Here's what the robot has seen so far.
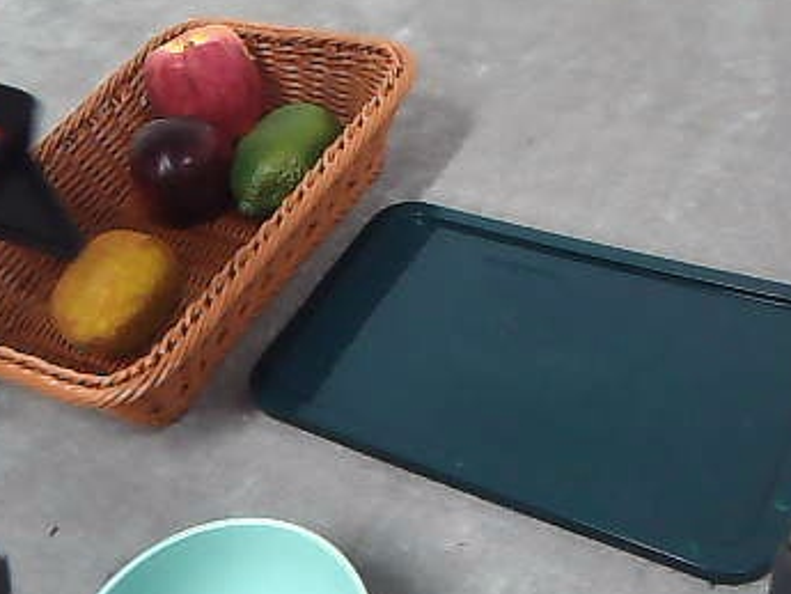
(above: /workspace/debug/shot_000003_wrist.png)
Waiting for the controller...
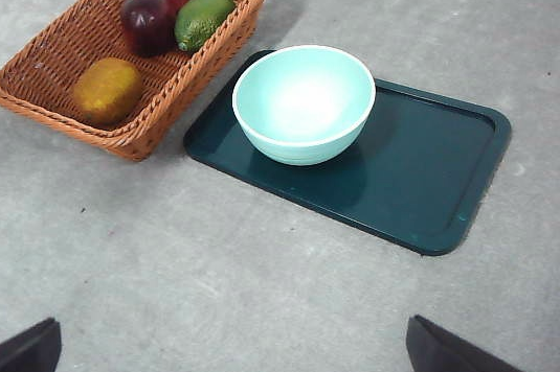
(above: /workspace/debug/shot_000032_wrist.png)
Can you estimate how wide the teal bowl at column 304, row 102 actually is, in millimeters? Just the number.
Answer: 122
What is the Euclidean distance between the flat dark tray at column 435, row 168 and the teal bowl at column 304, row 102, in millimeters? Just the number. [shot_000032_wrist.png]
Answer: 134
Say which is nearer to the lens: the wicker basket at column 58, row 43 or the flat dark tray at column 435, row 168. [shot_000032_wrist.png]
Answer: flat dark tray
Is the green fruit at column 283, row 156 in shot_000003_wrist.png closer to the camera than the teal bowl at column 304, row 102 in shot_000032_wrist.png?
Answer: no
